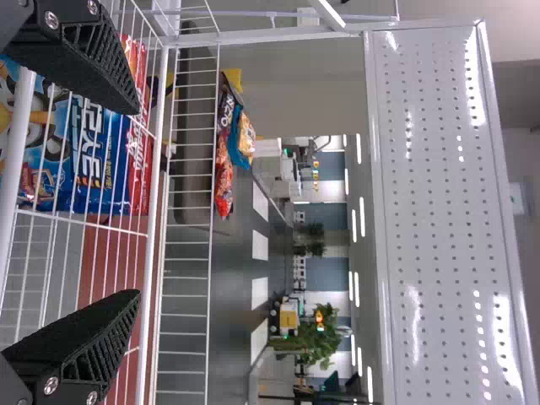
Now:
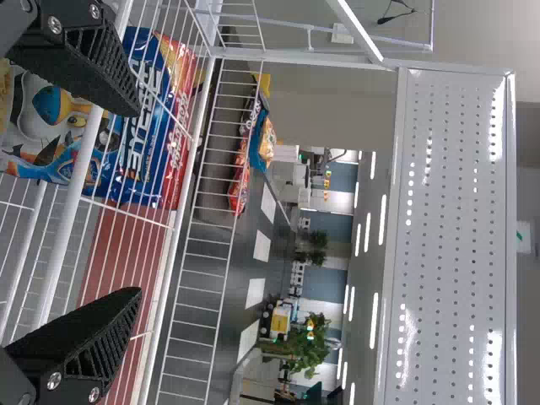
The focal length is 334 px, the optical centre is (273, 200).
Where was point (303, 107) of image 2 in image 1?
[278, 98]
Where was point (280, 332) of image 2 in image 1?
[290, 327]
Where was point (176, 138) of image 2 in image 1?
[136, 138]
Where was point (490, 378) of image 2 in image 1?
[502, 344]
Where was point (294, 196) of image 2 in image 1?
[285, 191]
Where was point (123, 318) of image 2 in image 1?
on the gripper
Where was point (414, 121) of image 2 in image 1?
[387, 86]
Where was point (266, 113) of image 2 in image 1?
[240, 108]
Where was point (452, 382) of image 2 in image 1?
[463, 354]
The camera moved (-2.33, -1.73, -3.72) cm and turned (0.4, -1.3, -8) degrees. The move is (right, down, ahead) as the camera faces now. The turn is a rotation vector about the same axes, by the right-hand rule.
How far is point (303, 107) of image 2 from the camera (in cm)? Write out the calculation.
Match in image 1: (278, 98)
Lens distortion: small
Corrected for the turn = (278, 98) rotated by (-0.4, 1.3, 8) degrees = (300, 103)
Parallax in y = 103 - 107 = -4 px, too small to triangulate
Depth by eye ≈ 192.9 cm
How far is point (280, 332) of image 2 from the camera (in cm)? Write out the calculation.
Match in image 1: (290, 327)
Lens distortion: small
Corrected for the turn = (290, 327) rotated by (-0.4, 1.3, 8) degrees = (280, 331)
Parallax in y = 331 - 332 = -1 px, too small to triangulate
Depth by eye ≈ 745.0 cm
